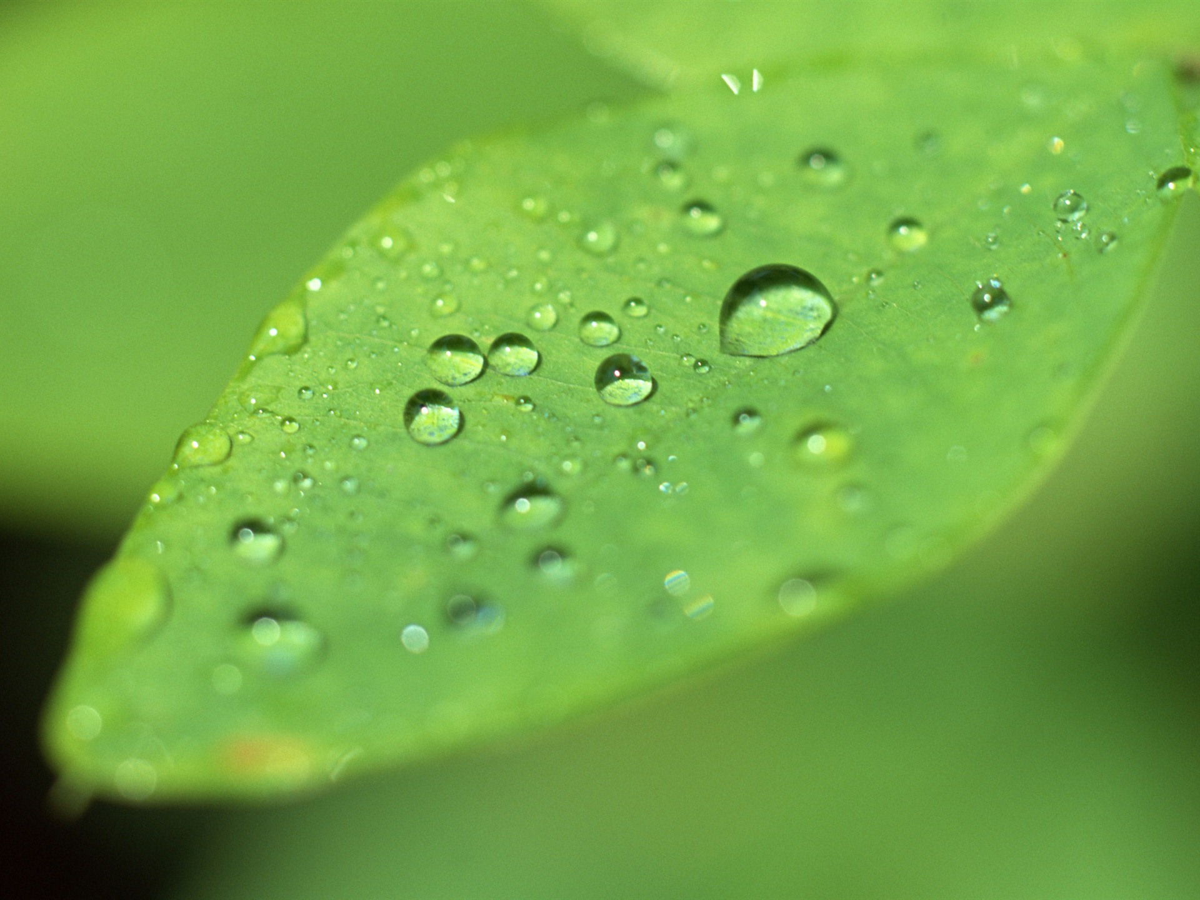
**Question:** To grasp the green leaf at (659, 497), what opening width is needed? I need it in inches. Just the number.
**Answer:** 0.6

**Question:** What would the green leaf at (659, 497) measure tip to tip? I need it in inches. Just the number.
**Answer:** 1.3

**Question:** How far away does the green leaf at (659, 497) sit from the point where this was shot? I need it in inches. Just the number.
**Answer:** 1.3

